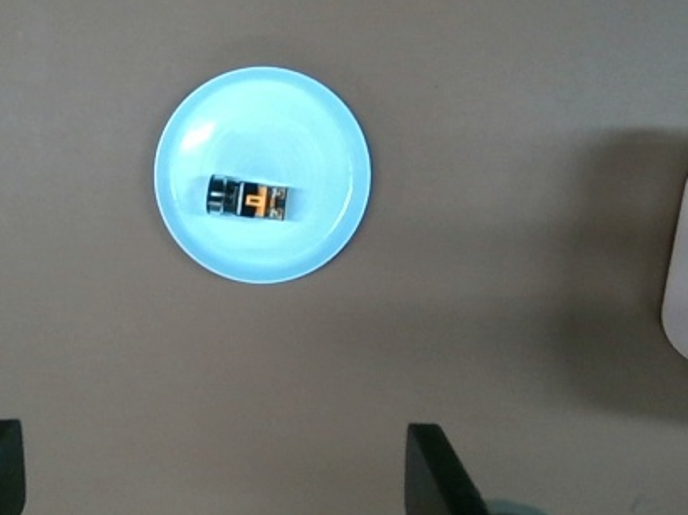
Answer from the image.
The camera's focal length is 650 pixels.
The distance between the lens and the blue plate located at (259, 123) is 56.9 cm.
In the wrist camera image, pointing straight at the blue plate located at (259, 123) requires the gripper to move up.
In this image, the blue plate located at (259, 123) sits on the gripper's right.
